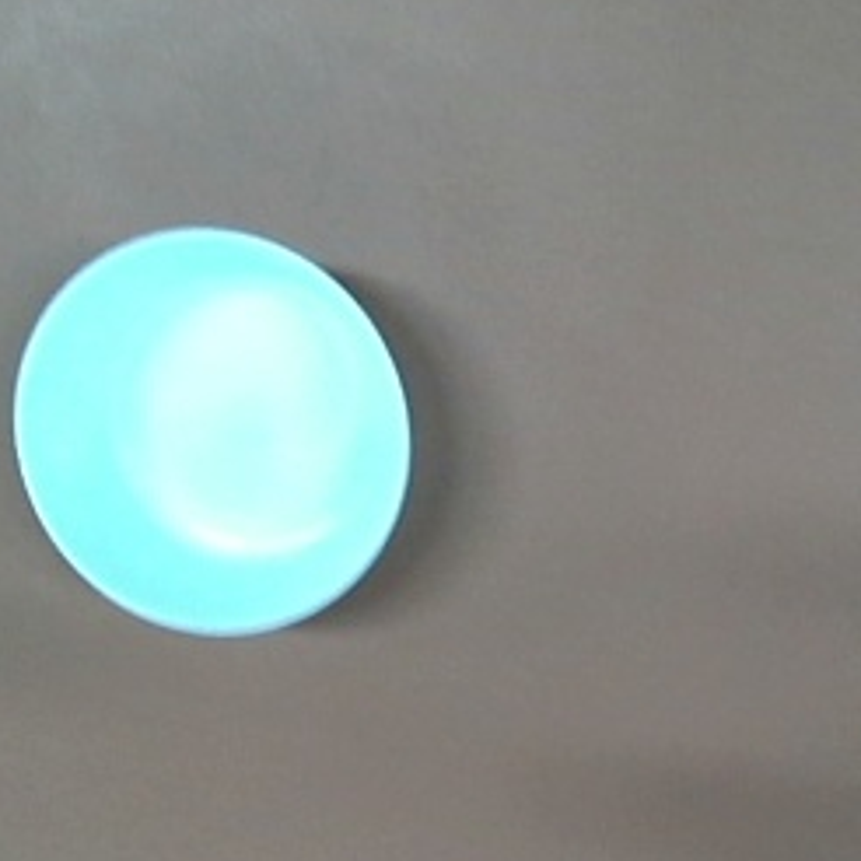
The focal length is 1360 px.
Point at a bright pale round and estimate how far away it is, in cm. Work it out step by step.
Location: (215, 442)
Edge pixels: (211, 229), (211, 631)
Apparent size = 631 − 229 = 402 px
Actual size ≈ 12.1 cm
Distance from the camera = focal length × actual size / apparent size = 1360 × 12.1 / 402 = 40.9 cm
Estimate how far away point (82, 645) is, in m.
0.467
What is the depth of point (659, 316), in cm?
42.2
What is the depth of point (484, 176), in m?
0.416
